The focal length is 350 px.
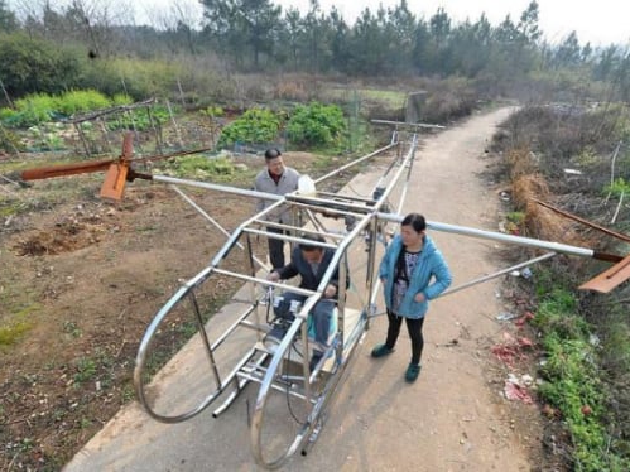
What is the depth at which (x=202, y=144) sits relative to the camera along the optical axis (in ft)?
41.5

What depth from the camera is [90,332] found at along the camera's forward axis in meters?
4.27

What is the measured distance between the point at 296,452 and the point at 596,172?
9.79 m

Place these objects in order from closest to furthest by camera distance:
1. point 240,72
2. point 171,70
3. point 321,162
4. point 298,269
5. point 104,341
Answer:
point 298,269 < point 104,341 < point 321,162 < point 171,70 < point 240,72

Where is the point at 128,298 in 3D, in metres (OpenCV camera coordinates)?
(-2.39, 0.81, 4.82)

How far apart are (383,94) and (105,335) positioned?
24115 millimetres

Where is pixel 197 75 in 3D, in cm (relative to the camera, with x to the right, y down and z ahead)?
(-664, -933, 2099)

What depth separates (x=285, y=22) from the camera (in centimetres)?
3458

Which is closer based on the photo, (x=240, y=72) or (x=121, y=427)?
(x=121, y=427)

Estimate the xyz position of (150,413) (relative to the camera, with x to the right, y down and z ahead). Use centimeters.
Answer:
(-110, 121, 252)

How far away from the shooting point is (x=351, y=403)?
3289mm

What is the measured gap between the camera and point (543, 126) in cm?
1279

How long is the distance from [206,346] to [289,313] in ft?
2.18

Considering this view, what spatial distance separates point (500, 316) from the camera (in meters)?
4.31

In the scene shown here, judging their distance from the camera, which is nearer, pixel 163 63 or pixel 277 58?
pixel 163 63

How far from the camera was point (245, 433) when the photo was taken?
3.05 meters

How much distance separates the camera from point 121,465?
2.91m

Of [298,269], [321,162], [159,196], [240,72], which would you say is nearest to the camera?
[298,269]

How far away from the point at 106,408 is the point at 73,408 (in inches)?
11.5

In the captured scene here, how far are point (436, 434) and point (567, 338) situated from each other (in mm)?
2133

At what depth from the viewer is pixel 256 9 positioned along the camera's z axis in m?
33.8

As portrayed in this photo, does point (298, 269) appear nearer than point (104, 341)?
Yes

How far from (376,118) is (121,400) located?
15.5m
